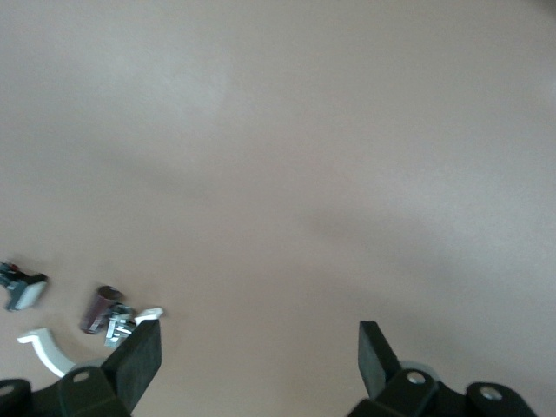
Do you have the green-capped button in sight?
No
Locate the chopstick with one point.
Not found
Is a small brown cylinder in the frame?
Yes
